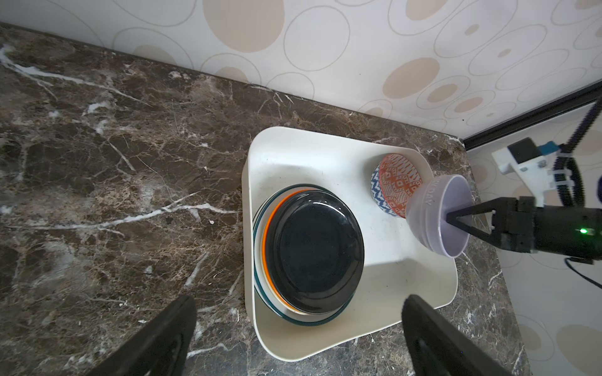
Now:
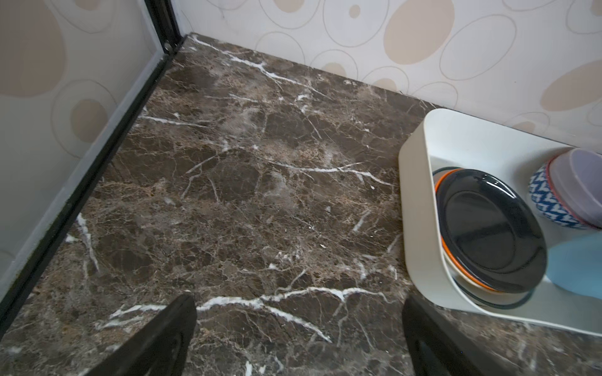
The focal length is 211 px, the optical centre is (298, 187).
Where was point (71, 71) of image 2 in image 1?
out of view
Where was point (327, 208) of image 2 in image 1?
[147, 269]
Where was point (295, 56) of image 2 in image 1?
[80, 33]
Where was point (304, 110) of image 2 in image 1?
[101, 129]
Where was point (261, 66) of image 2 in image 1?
[4, 54]
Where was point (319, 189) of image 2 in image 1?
[134, 246]
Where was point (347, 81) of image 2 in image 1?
[175, 73]
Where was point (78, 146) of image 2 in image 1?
out of view
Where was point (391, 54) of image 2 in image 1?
[225, 40]
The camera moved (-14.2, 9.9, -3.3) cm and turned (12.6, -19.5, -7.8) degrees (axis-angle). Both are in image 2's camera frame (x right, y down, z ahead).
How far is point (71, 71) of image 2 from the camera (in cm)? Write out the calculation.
Match in image 1: out of view, so can't triangulate
Depth: about 26.5 cm
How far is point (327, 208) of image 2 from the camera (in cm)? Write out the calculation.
Match in image 1: (147, 269)
Lens distortion: small
Without the rotation = (147, 269) rotated by (-12.6, 19.5, 7.8) degrees = (217, 292)
Parallax in x = 217 - 327 = -110 px
Pixels from centre = 217 - 298 = -81 px
Depth = (focal length * move right - pixels from centre * move ahead) / parallax = (211 * (-14.2) - (-81) * (-3.3)) / (-110) = (-2996.2 - 267.3) / (-110) = -3263.5 / (-110) = 29.7 cm
